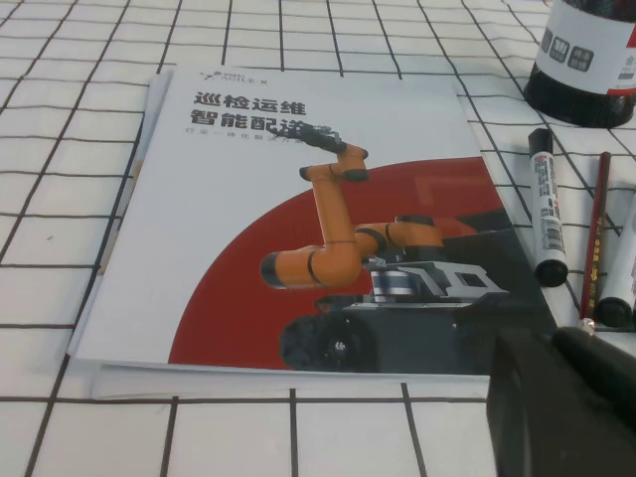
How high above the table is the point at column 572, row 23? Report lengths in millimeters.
65
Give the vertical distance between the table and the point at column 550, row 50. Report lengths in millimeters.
40
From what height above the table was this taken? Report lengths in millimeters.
211
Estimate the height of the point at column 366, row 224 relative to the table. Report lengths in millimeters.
0
